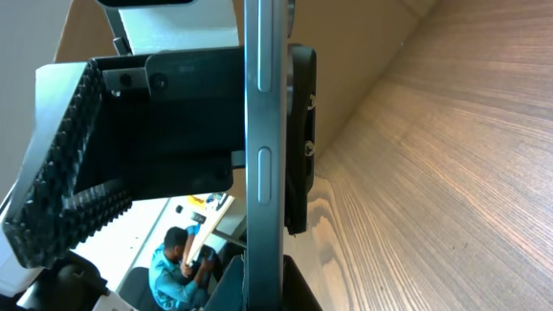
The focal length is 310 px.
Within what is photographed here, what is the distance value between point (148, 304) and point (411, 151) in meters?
2.48

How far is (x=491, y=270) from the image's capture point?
1.127 ft

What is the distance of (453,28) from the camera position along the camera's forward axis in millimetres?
631

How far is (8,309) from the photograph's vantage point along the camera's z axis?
27.9 cm

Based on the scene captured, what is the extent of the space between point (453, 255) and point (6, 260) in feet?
1.58

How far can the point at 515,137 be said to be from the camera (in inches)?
15.69

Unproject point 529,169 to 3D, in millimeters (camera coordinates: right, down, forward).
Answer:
(289, 16, 362)

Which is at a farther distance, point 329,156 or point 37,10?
point 37,10

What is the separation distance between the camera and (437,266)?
0.40 meters

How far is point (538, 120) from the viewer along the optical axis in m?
0.38

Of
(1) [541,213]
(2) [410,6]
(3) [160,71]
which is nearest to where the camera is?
(3) [160,71]

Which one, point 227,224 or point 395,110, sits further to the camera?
point 227,224

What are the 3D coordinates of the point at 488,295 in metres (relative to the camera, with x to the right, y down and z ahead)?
(0.225, 0.148, 0.334)

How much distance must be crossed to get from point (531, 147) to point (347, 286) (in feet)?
1.09

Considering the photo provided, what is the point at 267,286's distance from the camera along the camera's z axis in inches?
2.57

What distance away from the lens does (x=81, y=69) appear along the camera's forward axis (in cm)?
11.6

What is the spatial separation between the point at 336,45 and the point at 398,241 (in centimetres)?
50.4

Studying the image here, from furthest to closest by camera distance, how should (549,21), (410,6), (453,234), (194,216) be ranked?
(194,216) → (410,6) → (549,21) → (453,234)

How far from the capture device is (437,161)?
1.612 ft

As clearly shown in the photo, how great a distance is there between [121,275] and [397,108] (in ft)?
9.61

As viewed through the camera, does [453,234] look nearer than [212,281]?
Yes

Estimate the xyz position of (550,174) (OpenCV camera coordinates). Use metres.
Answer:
(0.294, 0.021, 0.341)

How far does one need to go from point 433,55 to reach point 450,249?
0.42 meters
